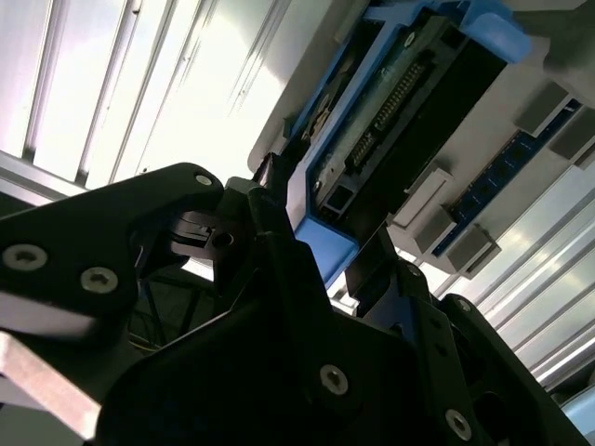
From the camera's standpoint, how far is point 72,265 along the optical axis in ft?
0.205

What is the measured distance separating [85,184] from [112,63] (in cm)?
9.9

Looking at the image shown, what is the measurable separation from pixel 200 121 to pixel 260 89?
0.050m

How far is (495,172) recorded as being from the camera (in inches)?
10.30

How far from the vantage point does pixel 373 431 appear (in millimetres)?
65

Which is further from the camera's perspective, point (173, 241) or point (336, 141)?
point (336, 141)

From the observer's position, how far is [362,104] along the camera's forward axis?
0.128 metres

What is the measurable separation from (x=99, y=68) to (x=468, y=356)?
0.272 m

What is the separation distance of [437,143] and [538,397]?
0.071 meters

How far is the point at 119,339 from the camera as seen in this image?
6.4cm

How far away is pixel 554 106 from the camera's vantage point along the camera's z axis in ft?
0.752

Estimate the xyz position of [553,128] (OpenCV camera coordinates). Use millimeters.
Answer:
(163, -59, 231)

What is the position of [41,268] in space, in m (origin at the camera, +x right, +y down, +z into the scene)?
(-0.042, 0.008, 0.060)

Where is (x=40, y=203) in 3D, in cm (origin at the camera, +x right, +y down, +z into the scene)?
(-20.7, -1.5, 29.6)

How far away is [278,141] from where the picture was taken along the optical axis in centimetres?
25.1

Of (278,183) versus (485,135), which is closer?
(278,183)

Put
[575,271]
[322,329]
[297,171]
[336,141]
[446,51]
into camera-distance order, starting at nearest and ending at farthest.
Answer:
[322,329] → [446,51] → [336,141] → [297,171] → [575,271]

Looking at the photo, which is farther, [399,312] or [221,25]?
[221,25]

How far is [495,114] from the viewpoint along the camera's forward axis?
0.252 meters

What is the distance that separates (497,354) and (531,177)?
0.229 meters

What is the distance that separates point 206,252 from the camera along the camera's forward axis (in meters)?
0.108

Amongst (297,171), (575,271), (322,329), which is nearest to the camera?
(322,329)

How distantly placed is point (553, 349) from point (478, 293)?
127 millimetres
